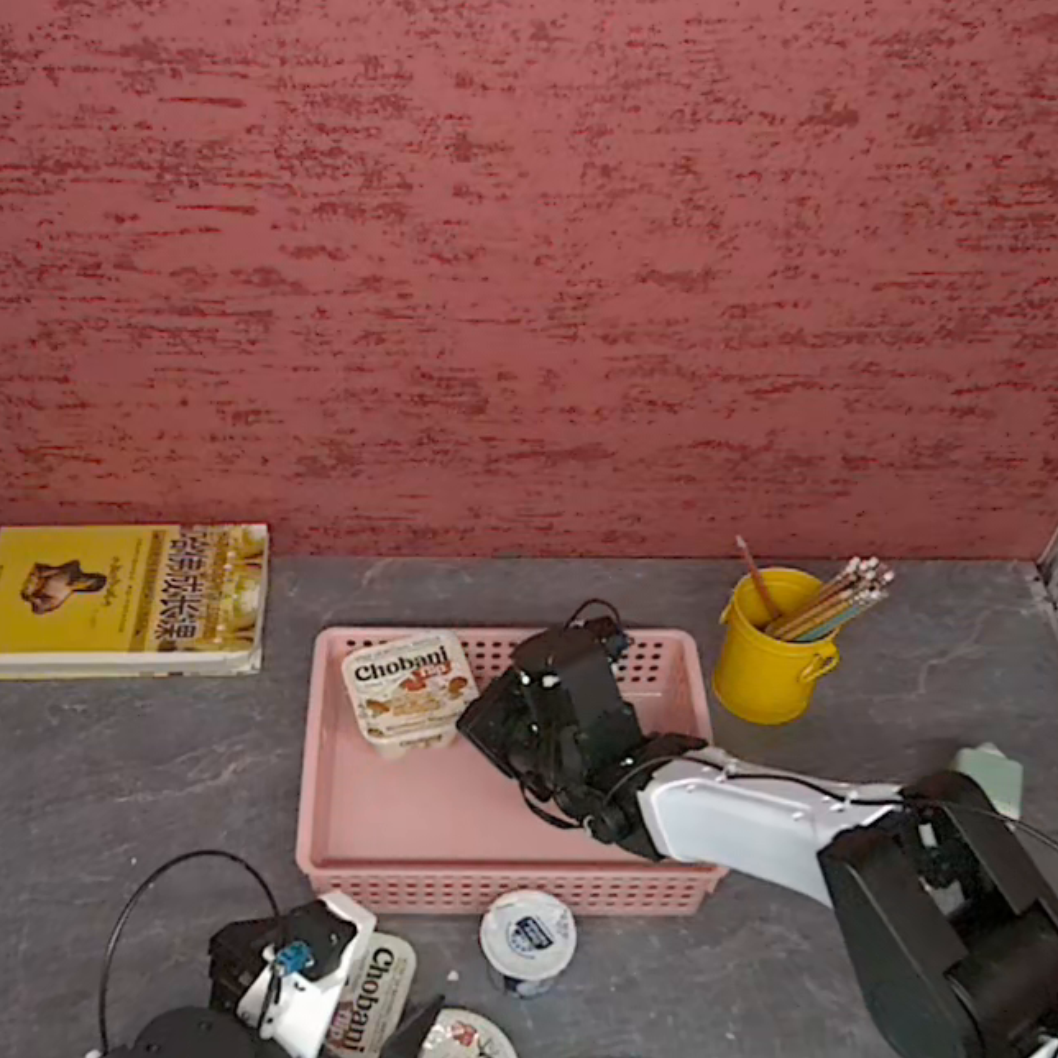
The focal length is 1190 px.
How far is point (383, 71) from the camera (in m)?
0.878
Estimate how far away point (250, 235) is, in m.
0.977
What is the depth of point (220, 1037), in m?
0.571
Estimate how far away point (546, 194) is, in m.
0.958
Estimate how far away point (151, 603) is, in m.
1.148
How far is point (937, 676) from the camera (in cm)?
114.6
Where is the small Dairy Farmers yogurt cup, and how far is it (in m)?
(528, 935), 0.905 m
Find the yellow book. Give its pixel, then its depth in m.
(50, 602), 1.150 m
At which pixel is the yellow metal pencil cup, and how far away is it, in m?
(764, 676), 1.061 m
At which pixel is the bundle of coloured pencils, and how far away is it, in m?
(858, 585), 0.992 m
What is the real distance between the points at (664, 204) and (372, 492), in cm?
39.7
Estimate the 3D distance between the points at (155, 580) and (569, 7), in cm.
62.6
